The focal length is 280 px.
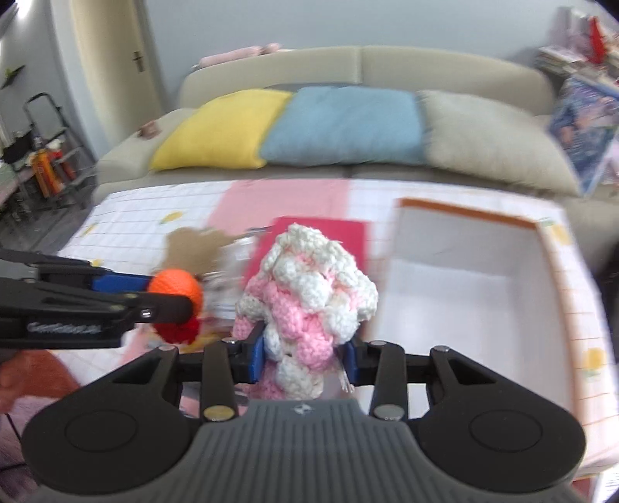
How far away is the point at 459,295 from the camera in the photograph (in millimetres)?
379

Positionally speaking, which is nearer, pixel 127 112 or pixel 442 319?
pixel 442 319

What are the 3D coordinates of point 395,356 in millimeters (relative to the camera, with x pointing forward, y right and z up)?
(88, 30, -32)

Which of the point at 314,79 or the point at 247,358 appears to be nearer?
the point at 247,358

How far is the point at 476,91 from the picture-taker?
958mm

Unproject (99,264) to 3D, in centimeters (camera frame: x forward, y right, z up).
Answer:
(55.9, -48.1, -0.9)

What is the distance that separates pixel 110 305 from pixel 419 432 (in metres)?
0.123

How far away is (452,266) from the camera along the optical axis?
1.352 feet

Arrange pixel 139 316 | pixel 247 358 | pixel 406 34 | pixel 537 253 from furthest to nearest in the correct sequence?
pixel 406 34 → pixel 537 253 → pixel 139 316 → pixel 247 358

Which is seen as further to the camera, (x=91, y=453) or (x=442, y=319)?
(x=442, y=319)

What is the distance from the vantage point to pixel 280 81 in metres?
1.187

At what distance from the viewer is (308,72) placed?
113.9 centimetres

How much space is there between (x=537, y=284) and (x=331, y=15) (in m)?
1.477

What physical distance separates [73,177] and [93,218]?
6.565ft

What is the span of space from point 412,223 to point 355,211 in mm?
181

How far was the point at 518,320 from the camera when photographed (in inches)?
12.68

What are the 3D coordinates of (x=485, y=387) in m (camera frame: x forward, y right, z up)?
(0.060, 0.048, -0.033)

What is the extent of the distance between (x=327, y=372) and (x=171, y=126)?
1343mm

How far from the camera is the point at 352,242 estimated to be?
1.035ft

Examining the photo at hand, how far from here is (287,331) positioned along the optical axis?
120 mm

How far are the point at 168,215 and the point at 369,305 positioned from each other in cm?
65.0

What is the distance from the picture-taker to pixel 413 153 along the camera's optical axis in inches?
24.42

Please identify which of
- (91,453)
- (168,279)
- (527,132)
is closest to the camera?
(91,453)
